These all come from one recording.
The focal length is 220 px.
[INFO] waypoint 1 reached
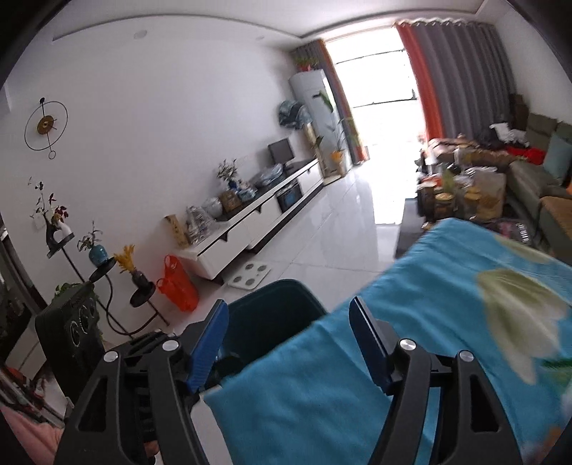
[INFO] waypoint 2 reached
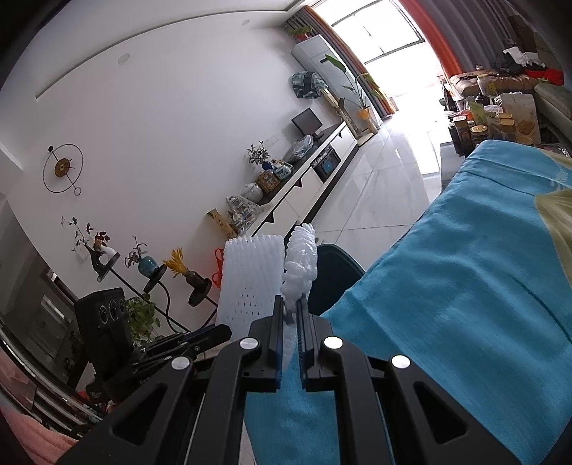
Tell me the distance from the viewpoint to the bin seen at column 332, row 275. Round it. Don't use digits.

Thirty-five centimetres

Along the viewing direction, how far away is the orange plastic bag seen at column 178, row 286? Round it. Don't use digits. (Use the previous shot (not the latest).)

One hundred thirty-four centimetres

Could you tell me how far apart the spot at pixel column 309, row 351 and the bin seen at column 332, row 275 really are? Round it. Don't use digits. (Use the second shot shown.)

Twenty-eight centimetres

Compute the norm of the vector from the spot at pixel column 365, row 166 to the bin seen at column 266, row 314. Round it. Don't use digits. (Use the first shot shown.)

Three hundred sixteen centimetres

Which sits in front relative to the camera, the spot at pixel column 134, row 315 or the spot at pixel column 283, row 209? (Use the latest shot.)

The spot at pixel column 134, row 315

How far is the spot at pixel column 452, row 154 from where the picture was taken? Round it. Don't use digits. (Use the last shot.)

Sixty-eight centimetres

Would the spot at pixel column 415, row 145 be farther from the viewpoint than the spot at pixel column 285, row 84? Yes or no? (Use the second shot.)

No

